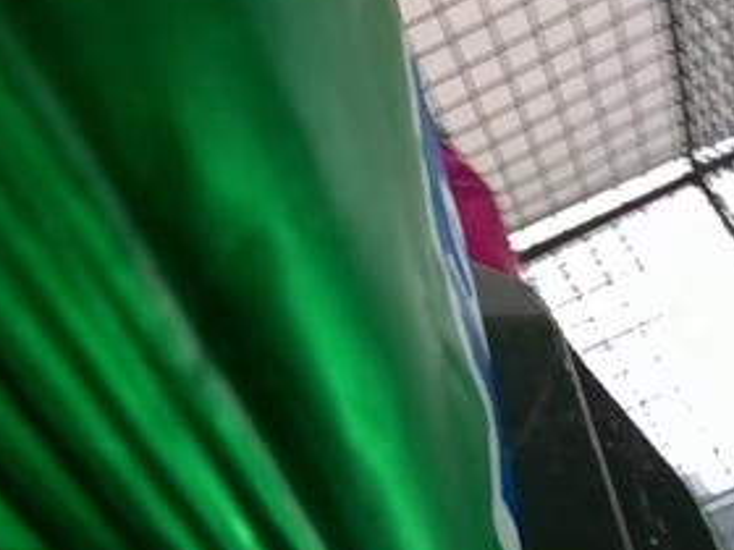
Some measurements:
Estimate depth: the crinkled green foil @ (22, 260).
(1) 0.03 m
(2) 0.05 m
2

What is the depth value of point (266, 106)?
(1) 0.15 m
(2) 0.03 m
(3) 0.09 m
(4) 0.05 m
4

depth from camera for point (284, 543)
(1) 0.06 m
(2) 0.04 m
1

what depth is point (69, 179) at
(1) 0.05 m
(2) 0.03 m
1

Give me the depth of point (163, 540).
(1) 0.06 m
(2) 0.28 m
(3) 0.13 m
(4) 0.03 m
1

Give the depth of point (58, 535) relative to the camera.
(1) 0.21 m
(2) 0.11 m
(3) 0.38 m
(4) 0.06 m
4

